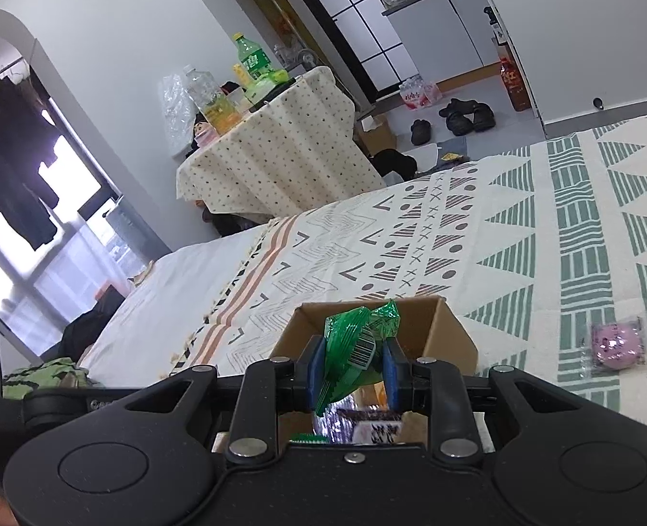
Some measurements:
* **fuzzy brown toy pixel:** not in view
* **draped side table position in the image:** 277,157
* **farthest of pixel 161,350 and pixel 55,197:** pixel 55,197
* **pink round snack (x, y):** 616,344
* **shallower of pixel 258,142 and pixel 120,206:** pixel 258,142
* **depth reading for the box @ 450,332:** 24.2cm
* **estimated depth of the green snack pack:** 12.5cm
